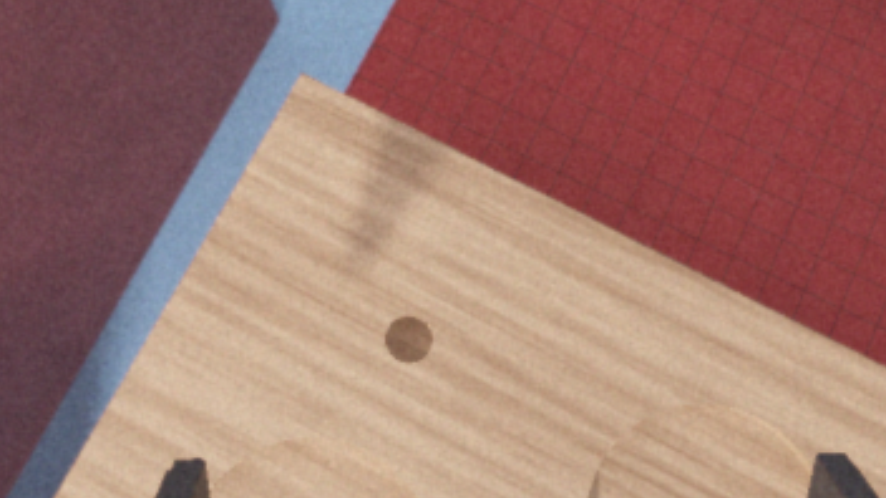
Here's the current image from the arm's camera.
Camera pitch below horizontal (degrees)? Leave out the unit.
82
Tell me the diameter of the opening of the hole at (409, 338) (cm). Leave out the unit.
1
